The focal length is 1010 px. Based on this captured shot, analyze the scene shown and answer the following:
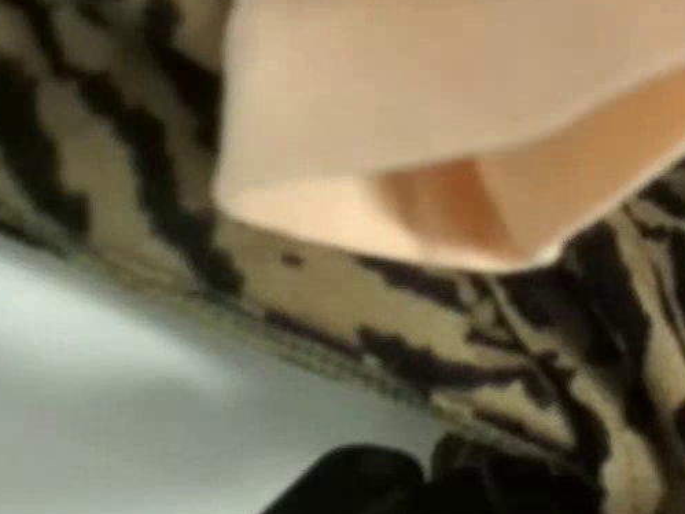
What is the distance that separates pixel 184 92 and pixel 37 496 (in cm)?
9.1

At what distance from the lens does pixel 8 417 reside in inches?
6.91

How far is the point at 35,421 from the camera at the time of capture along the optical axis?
17.6 centimetres

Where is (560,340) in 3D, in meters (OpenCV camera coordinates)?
(0.027, 0.010, 0.121)

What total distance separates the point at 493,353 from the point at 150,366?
0.255 ft

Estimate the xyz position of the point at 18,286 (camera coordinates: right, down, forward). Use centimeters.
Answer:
(-5.2, 0.5, 17.1)

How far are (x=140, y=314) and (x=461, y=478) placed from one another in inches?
2.82

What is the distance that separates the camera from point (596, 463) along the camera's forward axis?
117 millimetres

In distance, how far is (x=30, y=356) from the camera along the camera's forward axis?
174 millimetres

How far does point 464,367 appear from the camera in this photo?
120 millimetres

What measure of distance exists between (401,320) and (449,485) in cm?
2.2

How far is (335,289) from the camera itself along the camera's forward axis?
12.2 cm

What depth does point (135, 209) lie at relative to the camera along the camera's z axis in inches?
4.78

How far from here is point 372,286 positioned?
12.1 cm

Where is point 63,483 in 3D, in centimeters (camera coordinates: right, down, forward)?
(-4.8, 3.9, 17.9)

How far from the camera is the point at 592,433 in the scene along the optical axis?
118 millimetres
